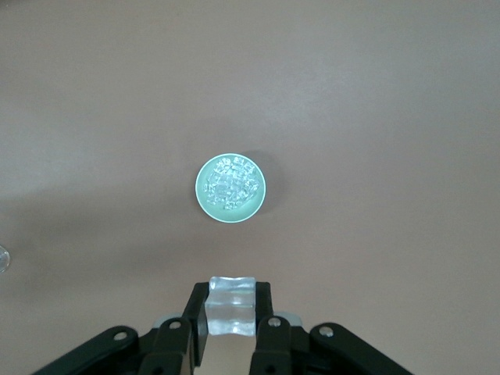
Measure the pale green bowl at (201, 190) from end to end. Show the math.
Physical size ≈ 13.9 cm
Edges: (195, 188), (266, 188)
Size in pixels = 266 - 195 = 71 px
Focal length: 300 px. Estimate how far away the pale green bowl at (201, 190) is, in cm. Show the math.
Depth = focal length * physical size / size in pixels = 300 * 13.9 / 71 = 58.7 cm
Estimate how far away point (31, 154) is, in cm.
63.0
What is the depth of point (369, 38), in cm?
58.5
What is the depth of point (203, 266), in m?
0.663
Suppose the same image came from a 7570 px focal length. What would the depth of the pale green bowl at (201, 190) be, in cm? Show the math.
Depth = focal length * physical size / size in pixels = 7570 * 13.9 / 71 = 1482.0 cm
